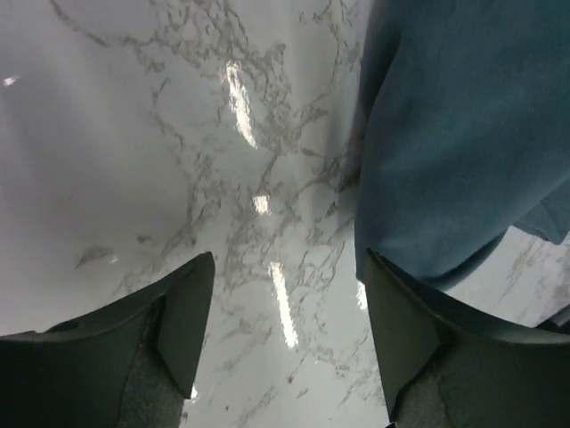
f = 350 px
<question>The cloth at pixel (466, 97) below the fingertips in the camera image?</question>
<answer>no</answer>
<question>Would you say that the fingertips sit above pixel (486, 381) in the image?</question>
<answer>yes</answer>
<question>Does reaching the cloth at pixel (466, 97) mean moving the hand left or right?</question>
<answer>right</answer>
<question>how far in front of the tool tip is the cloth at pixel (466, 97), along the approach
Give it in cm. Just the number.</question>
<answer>3.9</answer>
